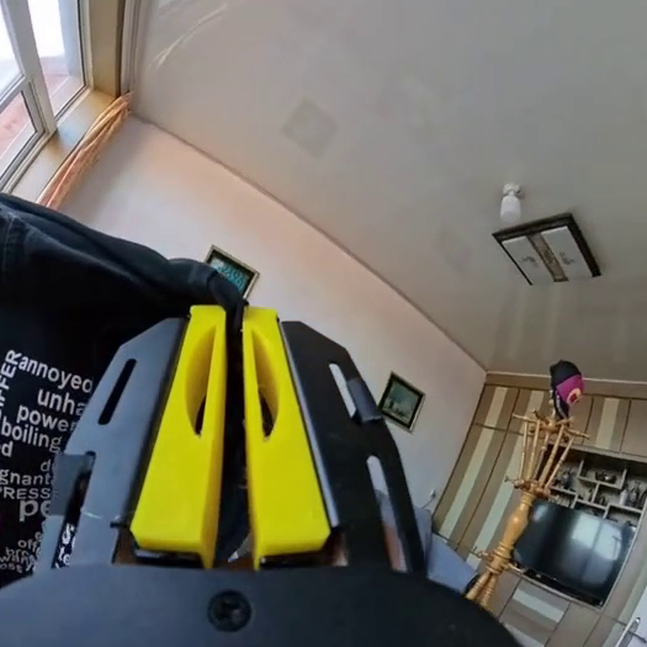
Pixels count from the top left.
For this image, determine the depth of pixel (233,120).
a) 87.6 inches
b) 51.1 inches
a
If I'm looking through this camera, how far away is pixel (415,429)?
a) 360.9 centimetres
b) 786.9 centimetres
a
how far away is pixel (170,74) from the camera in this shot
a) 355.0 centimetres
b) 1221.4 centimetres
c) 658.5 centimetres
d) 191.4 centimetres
d
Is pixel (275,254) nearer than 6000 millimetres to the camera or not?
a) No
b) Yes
b
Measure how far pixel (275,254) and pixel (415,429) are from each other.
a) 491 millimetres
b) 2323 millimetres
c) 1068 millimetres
b
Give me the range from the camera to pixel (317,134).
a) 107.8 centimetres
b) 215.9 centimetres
b
